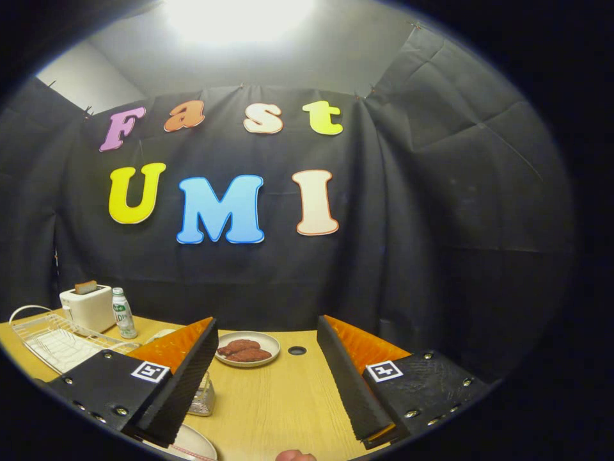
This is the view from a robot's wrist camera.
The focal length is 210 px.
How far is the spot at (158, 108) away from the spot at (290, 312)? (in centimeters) 130.6 centimeters
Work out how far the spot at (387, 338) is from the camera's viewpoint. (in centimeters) 68.7 centimeters
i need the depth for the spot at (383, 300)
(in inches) 29.6 inches
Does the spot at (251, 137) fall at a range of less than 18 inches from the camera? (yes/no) No
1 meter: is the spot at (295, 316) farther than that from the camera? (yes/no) No
